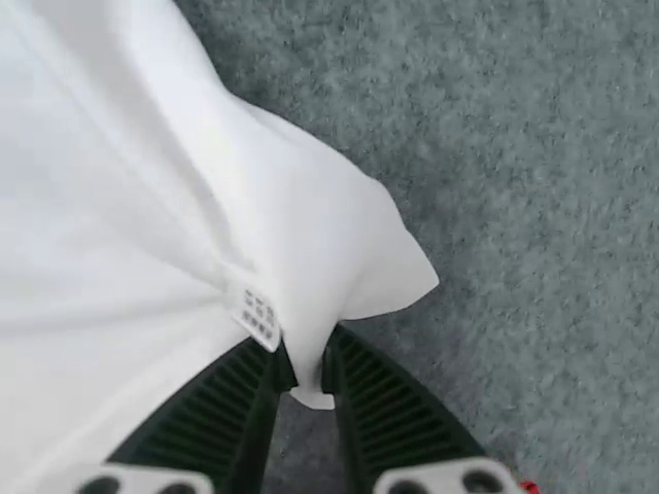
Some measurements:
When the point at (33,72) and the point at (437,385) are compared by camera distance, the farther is the point at (437,385).
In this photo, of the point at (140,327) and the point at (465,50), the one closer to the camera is the point at (140,327).
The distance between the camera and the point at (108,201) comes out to 13 centimetres.
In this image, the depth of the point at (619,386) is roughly 27 centimetres.
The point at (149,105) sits 12 centimetres from the camera.
